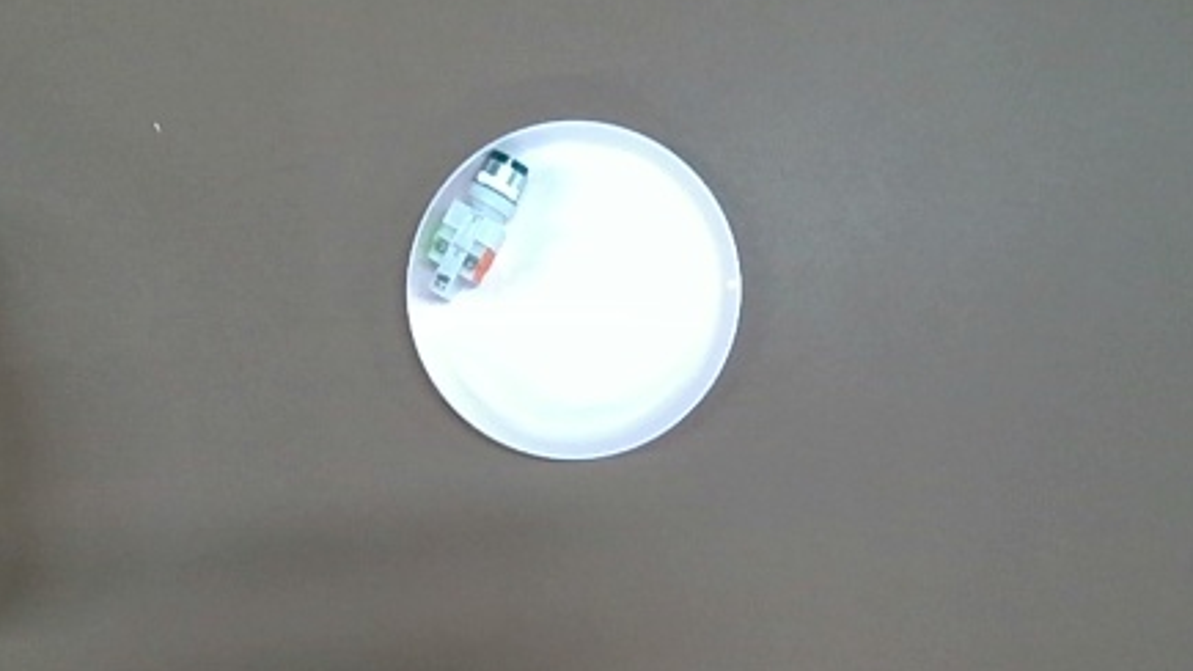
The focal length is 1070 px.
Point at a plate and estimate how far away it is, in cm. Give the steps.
Pixel: (595, 331)
Opposite edges: (574, 122), (574, 457)
Size in the image = 457 − 122 = 335 px
Physical size ≈ 18.4 cm
Distance = focal length × physical size ÷ size in the image = 1070 × 18.4 ÷ 335 = 58.8 cm
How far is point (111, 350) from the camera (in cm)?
61.3
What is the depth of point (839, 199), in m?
0.59
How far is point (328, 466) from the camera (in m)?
0.62
